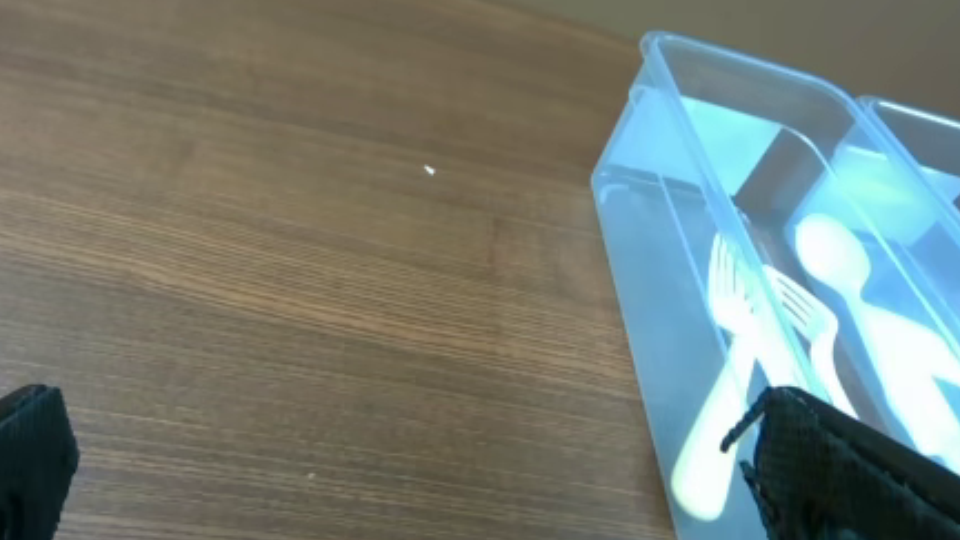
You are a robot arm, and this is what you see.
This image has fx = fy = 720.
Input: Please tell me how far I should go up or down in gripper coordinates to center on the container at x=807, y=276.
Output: Down by 17.6 centimetres
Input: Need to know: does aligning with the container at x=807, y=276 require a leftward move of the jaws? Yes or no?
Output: No
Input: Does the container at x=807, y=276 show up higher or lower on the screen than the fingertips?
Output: Higher
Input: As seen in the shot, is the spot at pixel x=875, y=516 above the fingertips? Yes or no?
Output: No
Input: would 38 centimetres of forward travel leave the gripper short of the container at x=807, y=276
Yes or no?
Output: No
